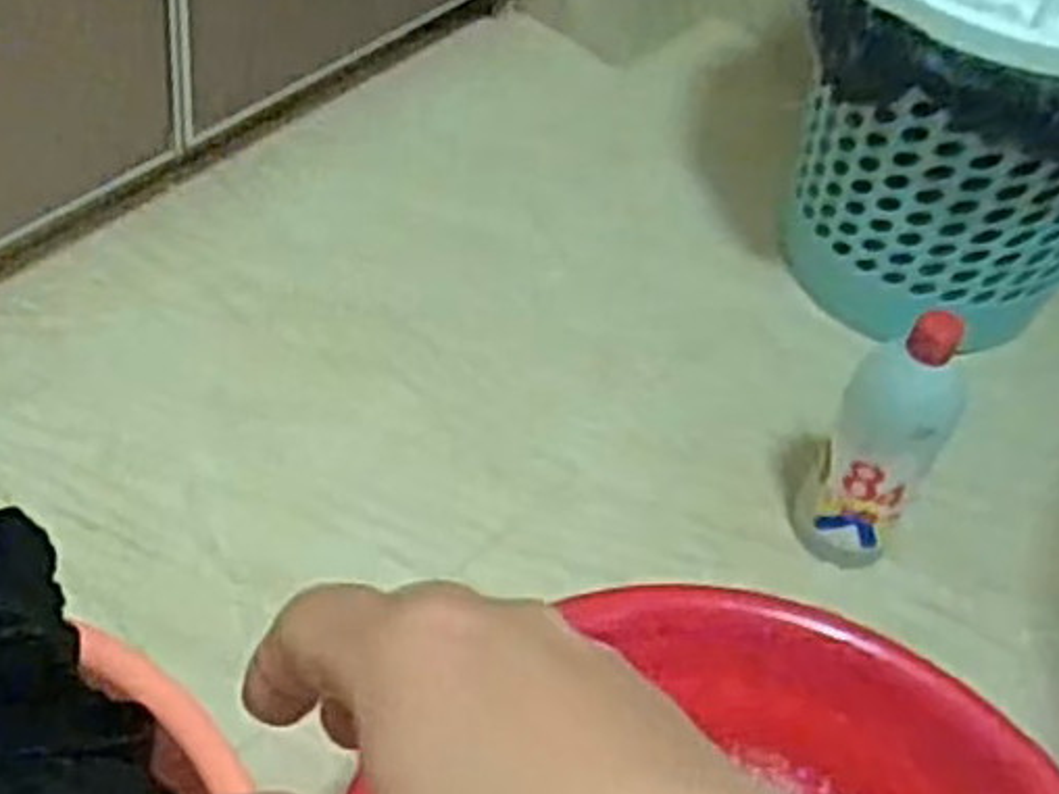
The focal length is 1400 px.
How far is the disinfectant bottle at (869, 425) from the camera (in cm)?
82.8
